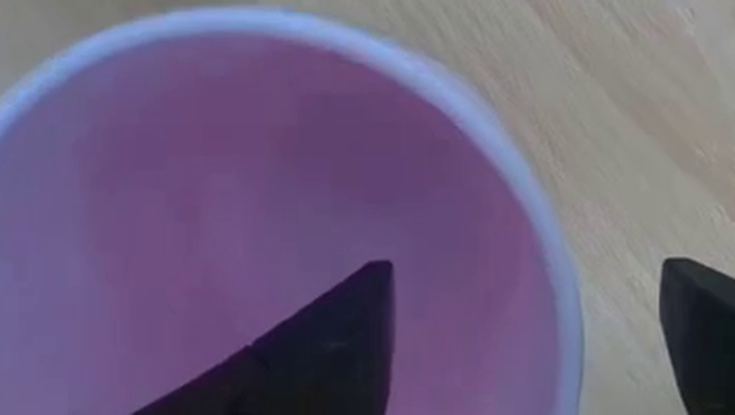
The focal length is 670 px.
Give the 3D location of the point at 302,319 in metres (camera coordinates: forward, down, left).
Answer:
(0.085, 0.014, 0.008)

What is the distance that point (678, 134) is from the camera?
0.516ft

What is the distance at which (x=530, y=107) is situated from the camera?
0.164 m

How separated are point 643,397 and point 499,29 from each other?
11.4cm

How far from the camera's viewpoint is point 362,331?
0.281 ft

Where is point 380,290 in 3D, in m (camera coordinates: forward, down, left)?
(0.096, 0.012, -0.002)

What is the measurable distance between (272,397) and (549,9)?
0.125m

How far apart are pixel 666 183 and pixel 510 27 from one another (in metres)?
0.056

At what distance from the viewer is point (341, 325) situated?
0.082 m

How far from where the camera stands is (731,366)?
0.078 m

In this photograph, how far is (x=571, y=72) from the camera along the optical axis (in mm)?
159

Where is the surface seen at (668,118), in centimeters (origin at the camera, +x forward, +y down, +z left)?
(15.7, -2.2, -7.5)

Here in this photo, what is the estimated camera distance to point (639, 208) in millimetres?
165

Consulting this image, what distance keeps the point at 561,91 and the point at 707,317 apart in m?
0.089

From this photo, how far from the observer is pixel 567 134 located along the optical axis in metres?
0.163

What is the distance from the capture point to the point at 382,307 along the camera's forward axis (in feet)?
0.314

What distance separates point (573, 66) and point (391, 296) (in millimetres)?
89
